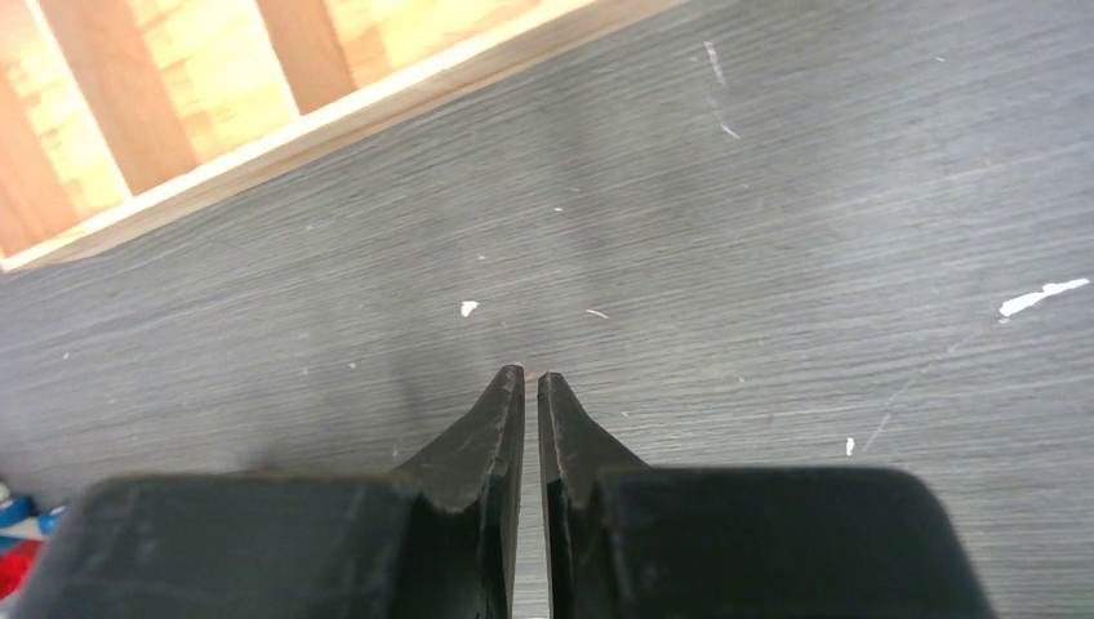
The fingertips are 11.4 cm off the work surface.
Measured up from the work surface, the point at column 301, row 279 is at 0.0 cm.
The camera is 24.3 cm above the work surface.
